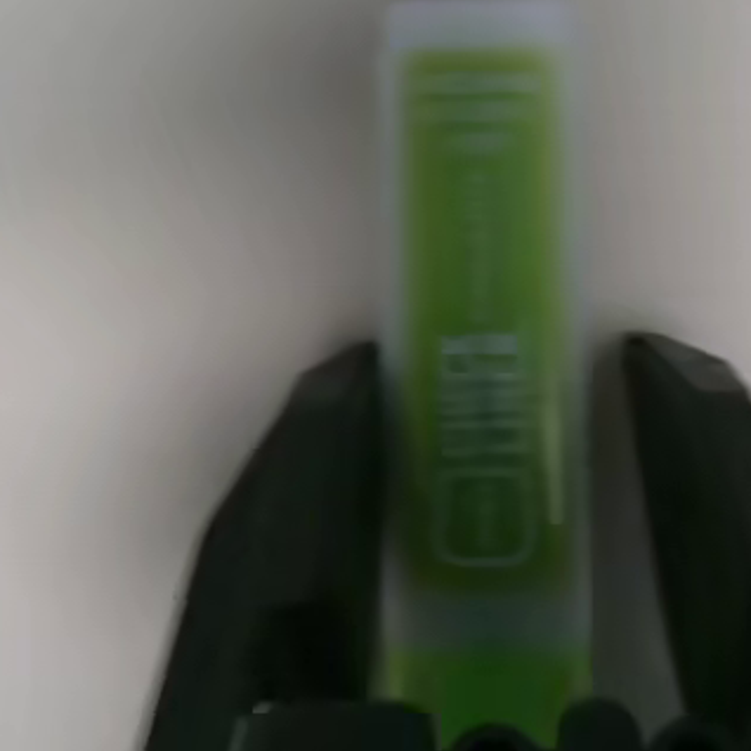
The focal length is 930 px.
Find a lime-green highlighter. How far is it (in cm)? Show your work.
Location: (485, 617)
Edges: (385, 374), (584, 372)
Size in the image = √((584 − 385)² + (374 − 372)²) = 199 px
Physical size ≈ 2.2 cm
Depth = focal length × physical size ÷ size in the image = 930 × 2.2 ÷ 199 = 10.3 cm
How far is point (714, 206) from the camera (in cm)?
11.4
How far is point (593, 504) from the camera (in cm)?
10.9
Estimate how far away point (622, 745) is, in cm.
6.1
